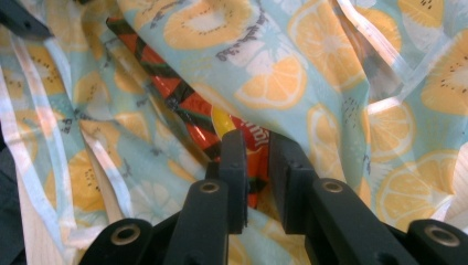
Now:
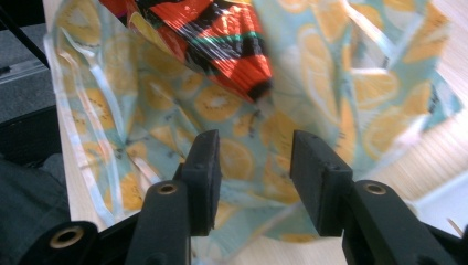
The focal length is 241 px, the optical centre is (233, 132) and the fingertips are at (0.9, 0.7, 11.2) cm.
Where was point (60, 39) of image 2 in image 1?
out of view
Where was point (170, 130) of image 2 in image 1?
[144, 120]
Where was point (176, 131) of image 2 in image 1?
[155, 124]
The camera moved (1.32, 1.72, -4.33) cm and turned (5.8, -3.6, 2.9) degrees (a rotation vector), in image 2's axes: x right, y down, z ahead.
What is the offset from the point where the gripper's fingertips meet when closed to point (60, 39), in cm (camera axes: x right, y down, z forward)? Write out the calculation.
In image 1: out of view, so can't triangulate
Depth by eye ~ 24.7 cm
Right of the camera ~ -18.0 cm
Down from the camera ~ -9.7 cm
Offset = (right, down, depth) - fingertips = (-18.0, -9.7, 24.7) - (0.9, 0.7, 11.2) = (-18.9, -10.4, 13.5) cm
Is that point where the fingertips would close? no
